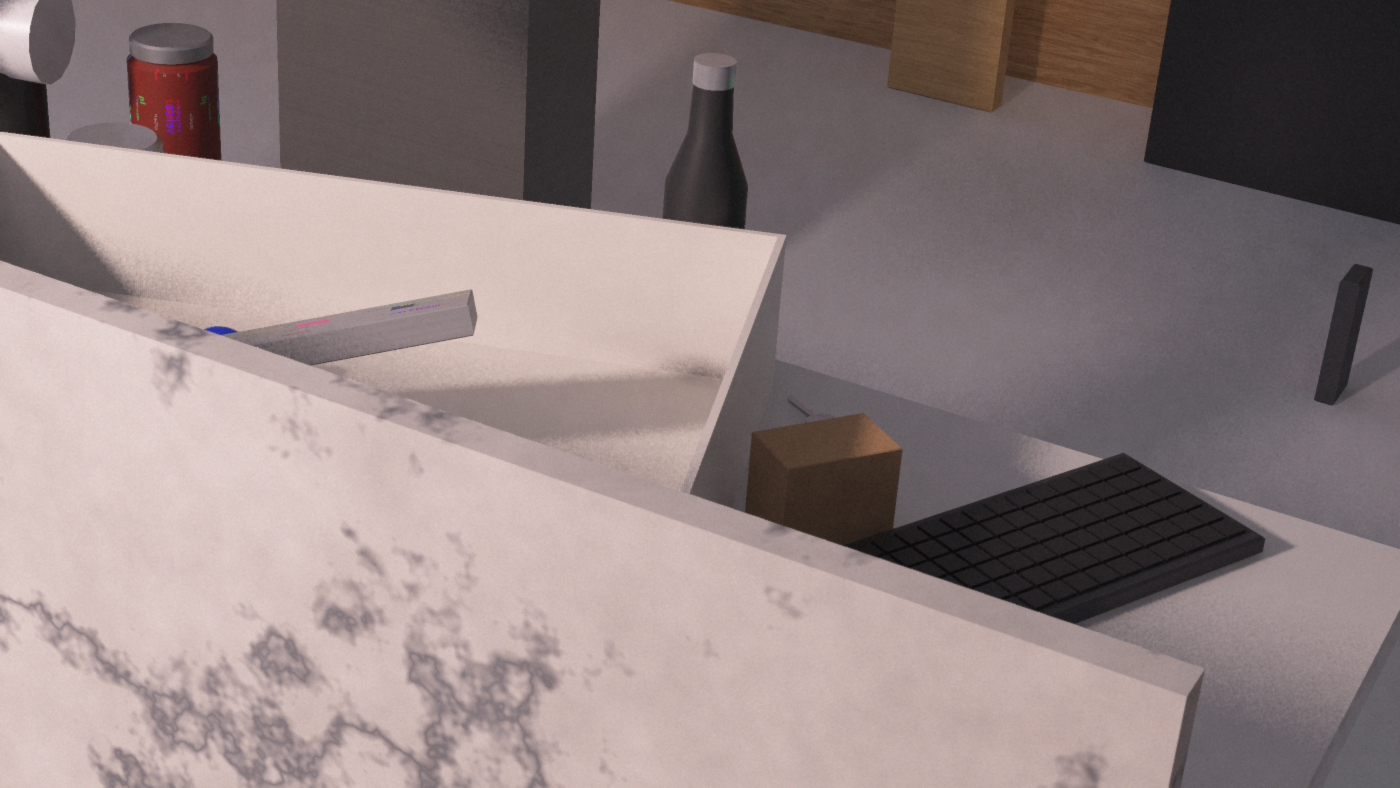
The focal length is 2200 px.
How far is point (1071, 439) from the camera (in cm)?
351.5
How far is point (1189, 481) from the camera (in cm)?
341.7
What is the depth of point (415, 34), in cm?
318.3
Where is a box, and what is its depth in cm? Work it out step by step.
Pixel: (825, 478)
Edge pixels: (749, 470), (898, 483)
Size in the image = sqrt((898 - 749)**2 + (483 - 470)**2) = 150 px
Physical size ~ 9.5 cm
Depth = focal length * physical size / size in the image = 2200 * 9.5 / 150 = 139.3 cm
